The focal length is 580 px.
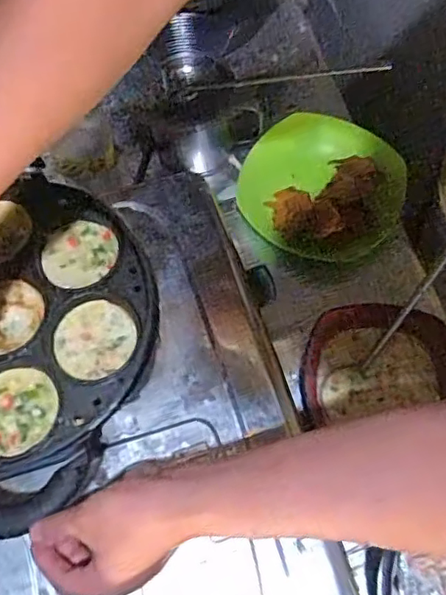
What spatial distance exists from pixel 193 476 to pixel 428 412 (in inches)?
6.39

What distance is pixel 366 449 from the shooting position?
369 mm

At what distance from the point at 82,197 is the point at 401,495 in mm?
405

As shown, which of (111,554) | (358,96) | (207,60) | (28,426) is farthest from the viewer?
(207,60)

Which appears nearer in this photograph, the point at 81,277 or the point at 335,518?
the point at 335,518

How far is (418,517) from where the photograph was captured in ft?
1.123

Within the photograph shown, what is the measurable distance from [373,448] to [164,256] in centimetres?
32.2

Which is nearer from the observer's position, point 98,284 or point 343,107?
point 98,284

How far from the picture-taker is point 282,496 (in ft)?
1.243

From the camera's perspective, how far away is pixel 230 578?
58.0 cm

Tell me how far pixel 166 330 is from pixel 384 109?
46.4cm

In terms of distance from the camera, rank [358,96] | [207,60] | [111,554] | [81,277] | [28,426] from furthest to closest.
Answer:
[207,60], [358,96], [81,277], [28,426], [111,554]

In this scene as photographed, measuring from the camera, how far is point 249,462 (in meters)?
0.401

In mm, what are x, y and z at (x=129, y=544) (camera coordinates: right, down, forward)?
(-59, 154, 378)

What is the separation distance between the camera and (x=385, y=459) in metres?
0.360

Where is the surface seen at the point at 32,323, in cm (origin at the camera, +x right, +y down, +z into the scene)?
(-17.6, 2.3, 54.5)

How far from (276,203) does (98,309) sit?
1.168 ft

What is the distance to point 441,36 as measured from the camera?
29.32 inches

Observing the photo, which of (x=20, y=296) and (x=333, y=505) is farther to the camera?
(x=20, y=296)

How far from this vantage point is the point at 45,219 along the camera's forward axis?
1.897 ft

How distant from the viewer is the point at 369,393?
2.287 feet

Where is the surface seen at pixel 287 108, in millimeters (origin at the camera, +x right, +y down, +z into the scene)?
(99, -290, 873)

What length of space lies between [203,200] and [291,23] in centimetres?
44.8
